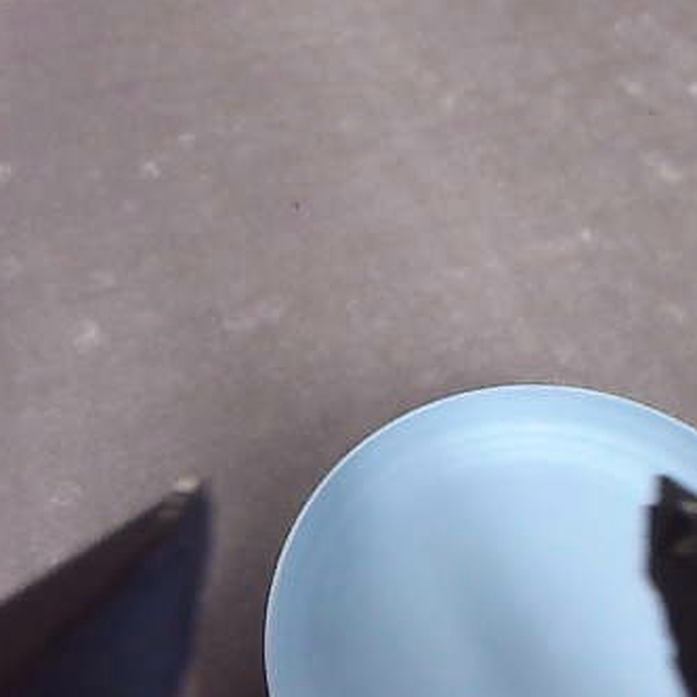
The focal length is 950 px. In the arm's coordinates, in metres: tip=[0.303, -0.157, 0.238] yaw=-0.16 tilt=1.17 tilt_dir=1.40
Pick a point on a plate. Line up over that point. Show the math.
Plate: pixel (540, 611)
Where the gripper would land: below the picture
Offset right in the picture ≈ 0.045 m
Offset up in the picture ≈ 0.106 m
Picture right, in the arm's axes = (cos(yaw), sin(yaw)) = (cos(-0.16), sin(-0.16)) = (0.987, -0.159)
Picture up, in the arm's axes = (-sin(yaw), cos(yaw)) = (0.159, 0.987)
Move = offset right × picture right + offset up × picture up = 0.045 × (0.987, -0.159) + 0.106 × (0.159, 0.987) = (0.061, 0.097) m
Target = tip + move = (0.303, -0.157) + (0.061, 0.097) = (0.364, -0.060) m
Length of the move = √(0.061² + 0.097²) = 0.115 m
Lined up before the move (within 0.02 m)? 0.115 ≥ 0.02, so no
